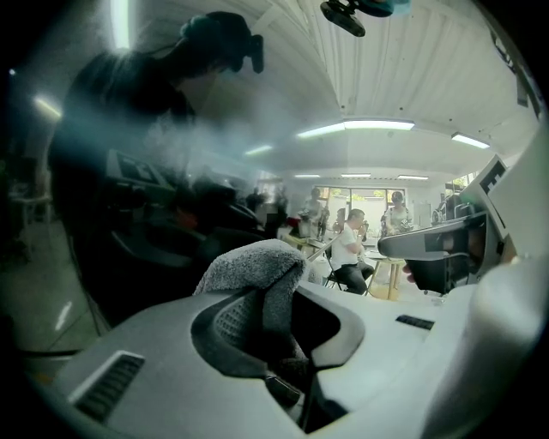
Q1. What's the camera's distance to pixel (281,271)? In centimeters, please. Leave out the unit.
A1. 9.1

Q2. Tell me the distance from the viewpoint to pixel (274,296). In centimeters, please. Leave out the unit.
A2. 8.6

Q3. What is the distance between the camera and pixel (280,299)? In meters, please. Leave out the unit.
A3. 0.085

